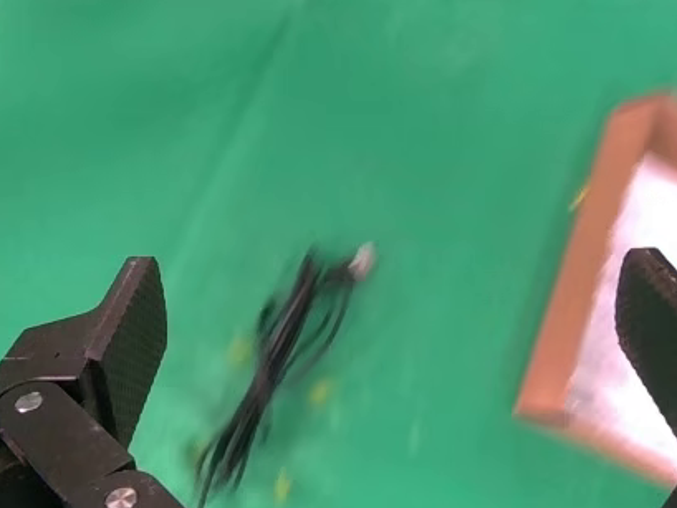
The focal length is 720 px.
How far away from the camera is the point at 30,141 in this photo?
383mm

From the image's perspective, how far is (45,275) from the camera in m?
0.382

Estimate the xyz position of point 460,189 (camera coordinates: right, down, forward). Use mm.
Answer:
(82, -43, 483)

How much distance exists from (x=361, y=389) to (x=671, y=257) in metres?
0.270

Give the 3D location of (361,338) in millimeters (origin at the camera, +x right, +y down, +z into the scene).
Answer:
(14, 52, 449)

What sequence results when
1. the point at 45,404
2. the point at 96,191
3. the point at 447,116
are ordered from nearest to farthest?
the point at 45,404, the point at 96,191, the point at 447,116

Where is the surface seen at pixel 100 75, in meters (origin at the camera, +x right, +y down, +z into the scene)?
(-0.132, -0.099, 0.398)

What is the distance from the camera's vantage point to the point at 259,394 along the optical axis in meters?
0.422

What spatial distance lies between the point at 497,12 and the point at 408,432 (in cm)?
29.5

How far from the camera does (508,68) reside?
0.504 meters

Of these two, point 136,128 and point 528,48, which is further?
point 528,48

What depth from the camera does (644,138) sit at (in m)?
0.494

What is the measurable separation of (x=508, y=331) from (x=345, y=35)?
8.84 inches

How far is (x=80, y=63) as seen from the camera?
1.295 ft

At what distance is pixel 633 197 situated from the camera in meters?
0.532

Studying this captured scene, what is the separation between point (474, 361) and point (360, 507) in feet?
0.390

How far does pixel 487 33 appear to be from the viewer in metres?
0.500

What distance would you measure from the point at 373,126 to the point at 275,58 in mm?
75

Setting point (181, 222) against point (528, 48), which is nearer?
point (181, 222)

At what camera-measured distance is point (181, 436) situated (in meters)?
0.403

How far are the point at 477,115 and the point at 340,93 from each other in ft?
0.334

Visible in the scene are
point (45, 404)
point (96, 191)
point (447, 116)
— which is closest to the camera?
point (45, 404)
